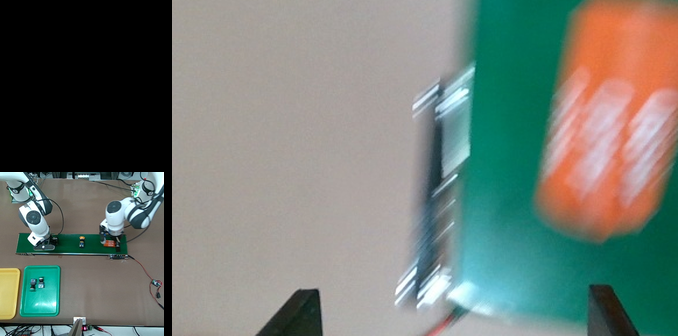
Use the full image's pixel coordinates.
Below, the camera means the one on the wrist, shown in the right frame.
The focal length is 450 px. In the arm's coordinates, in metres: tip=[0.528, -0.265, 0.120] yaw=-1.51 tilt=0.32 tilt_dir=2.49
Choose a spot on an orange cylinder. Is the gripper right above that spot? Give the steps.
Orange cylinder: at (621, 118)
Where the gripper would land: (491, 214)
Gap right in the picture: about 0.057 m
Gap up in the picture: about 0.053 m
Picture right, in the arm's axes = (cos(yaw), sin(yaw)) = (cos(-1.51), sin(-1.51)) = (0.061, -0.998)
Picture up, in the arm's axes = (-sin(yaw), cos(yaw)) = (0.998, 0.061)
Move = gap right * picture right + gap up * picture up = 0.057 * (0.061, -0.998) + 0.053 * (0.998, 0.061) = (0.056, -0.054) m
New position = tip + move = (0.528, -0.265) + (0.056, -0.054) = (0.584, -0.319) m
Length of the move = sqrt(0.056^2 + (-0.054)^2) = 0.078 m
Lined up (within 0.02 m)? 0.078 >= 0.02, so no
